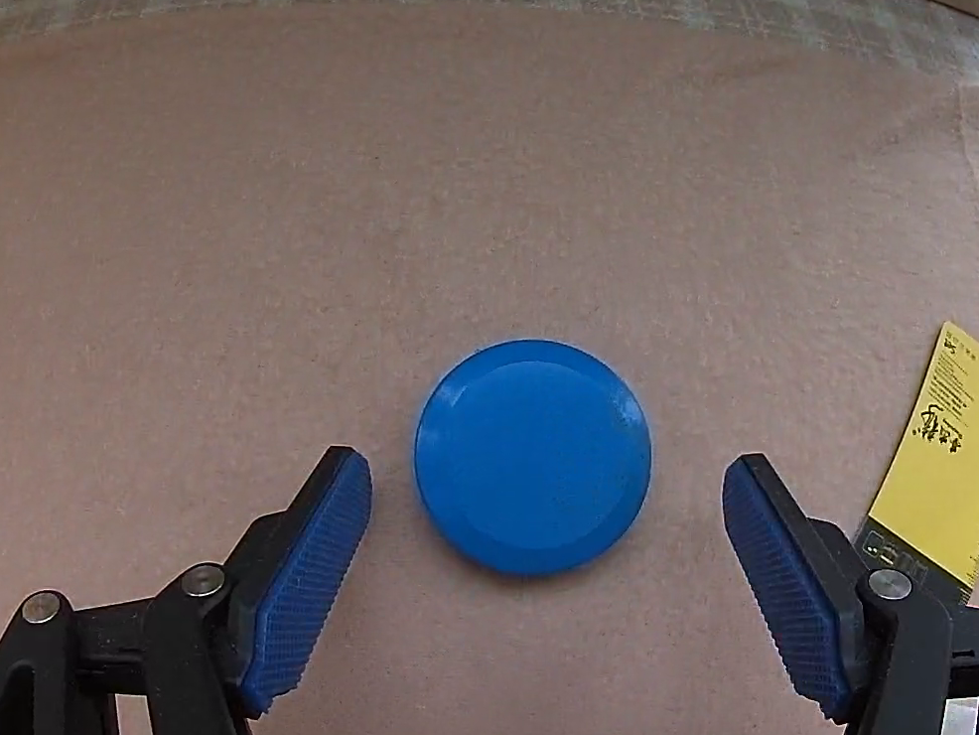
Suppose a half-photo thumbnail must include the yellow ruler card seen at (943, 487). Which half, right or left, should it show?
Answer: right
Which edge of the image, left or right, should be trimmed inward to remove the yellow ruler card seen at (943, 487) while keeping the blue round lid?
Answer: right
